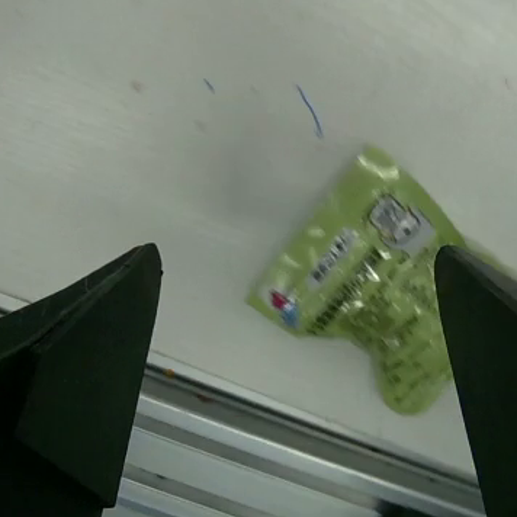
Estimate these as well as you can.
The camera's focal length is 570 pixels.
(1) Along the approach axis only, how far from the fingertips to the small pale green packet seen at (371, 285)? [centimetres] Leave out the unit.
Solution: 5.2
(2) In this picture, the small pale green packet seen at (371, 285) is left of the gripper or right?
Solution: right
